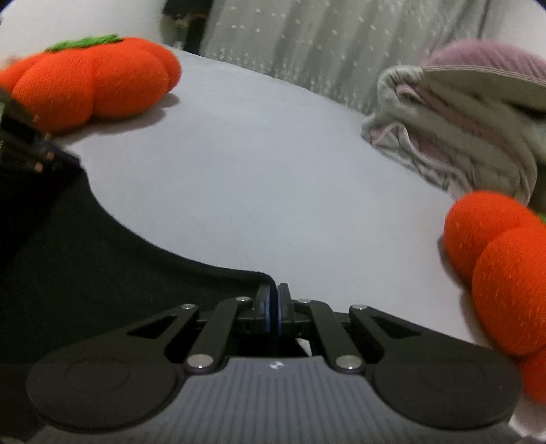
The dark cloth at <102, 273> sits 5 in from the camera.
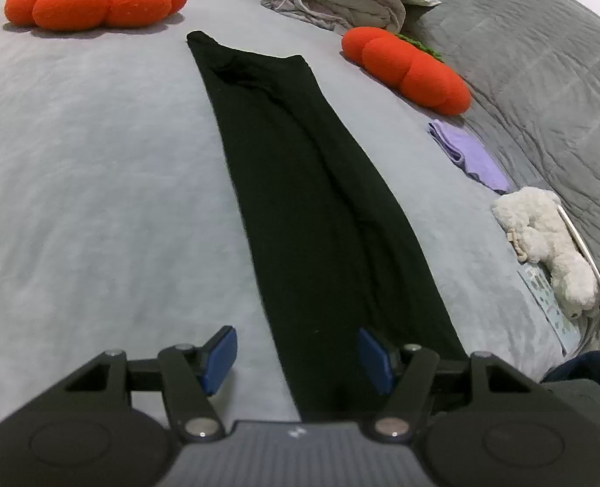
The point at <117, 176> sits 9 in from the camera.
